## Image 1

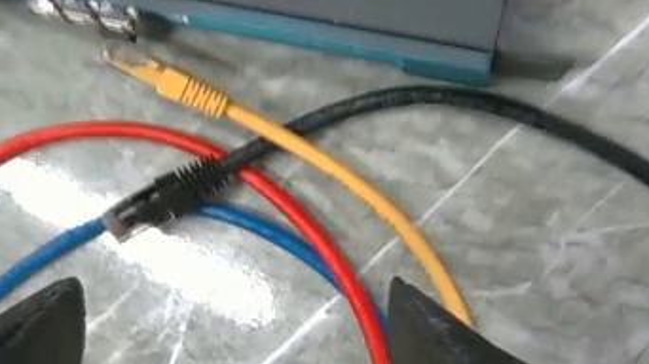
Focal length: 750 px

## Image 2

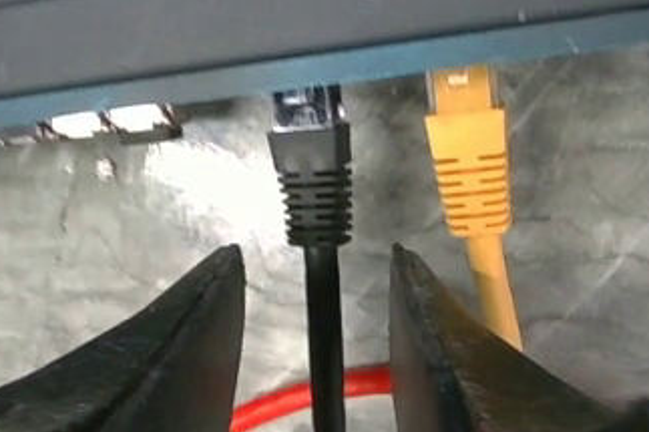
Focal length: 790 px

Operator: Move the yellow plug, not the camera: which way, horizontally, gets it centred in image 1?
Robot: right
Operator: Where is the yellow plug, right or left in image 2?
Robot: right
